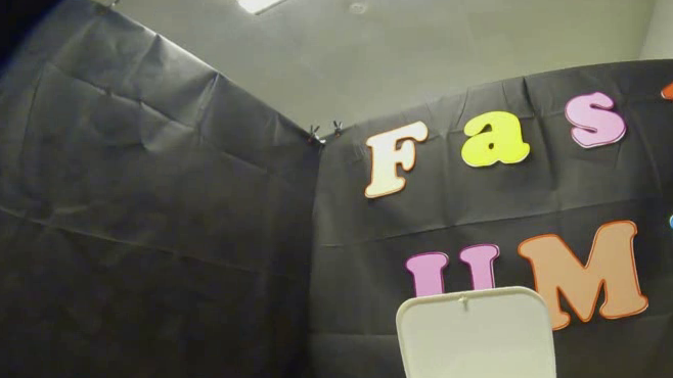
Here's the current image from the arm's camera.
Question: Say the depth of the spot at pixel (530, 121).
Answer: 0.897 meters

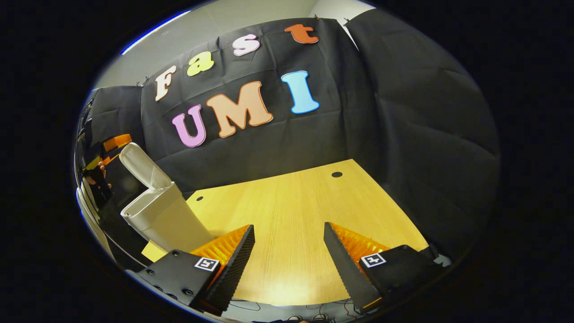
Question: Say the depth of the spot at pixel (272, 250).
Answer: 0.363 meters

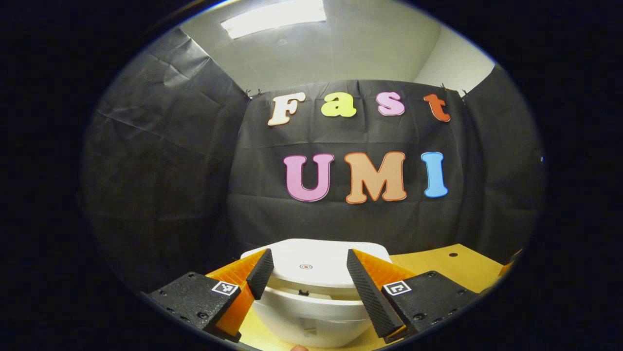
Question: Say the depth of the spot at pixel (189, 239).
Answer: 0.558 meters

